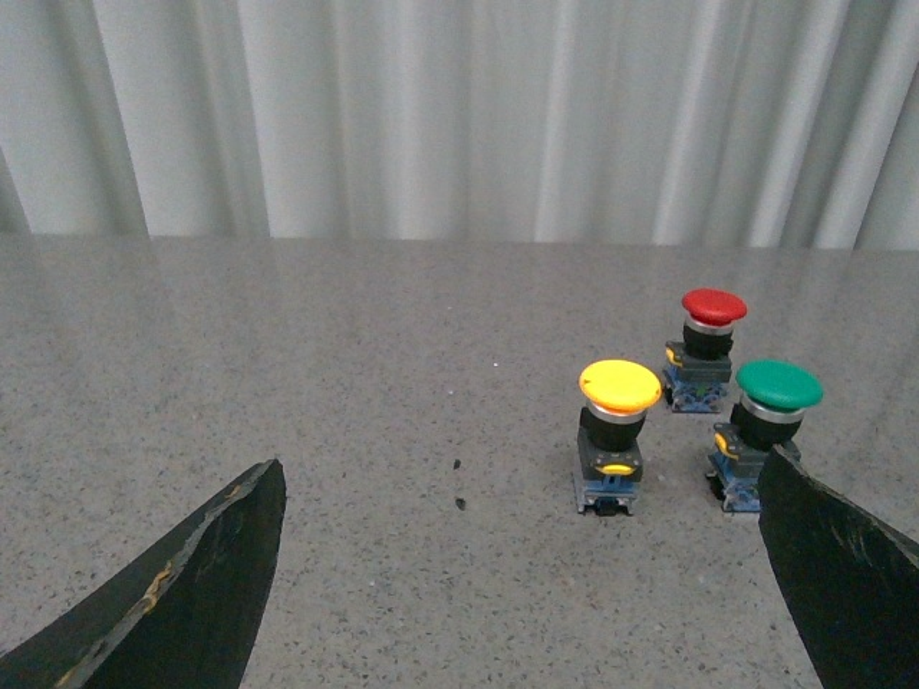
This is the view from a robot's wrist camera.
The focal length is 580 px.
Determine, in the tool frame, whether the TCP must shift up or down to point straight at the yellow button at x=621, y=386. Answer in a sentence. The gripper should go down.
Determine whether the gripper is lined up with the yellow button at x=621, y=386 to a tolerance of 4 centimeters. No.
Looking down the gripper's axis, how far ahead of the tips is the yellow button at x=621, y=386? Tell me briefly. Around 15.1 centimeters forward.
